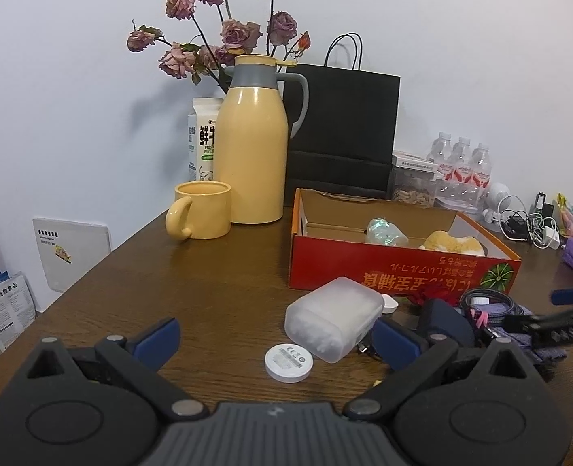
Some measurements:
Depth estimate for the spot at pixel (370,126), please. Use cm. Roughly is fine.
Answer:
Approximately 62 cm.
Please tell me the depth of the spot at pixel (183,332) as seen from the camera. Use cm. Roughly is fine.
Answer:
About 27 cm from the camera.
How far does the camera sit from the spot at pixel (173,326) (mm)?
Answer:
The depth is 123 mm.
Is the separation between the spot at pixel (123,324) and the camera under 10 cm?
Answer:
nope
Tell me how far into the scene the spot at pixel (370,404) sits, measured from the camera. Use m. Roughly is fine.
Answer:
It's roughly 0.06 m from the lens.
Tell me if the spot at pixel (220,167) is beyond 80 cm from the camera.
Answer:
nope
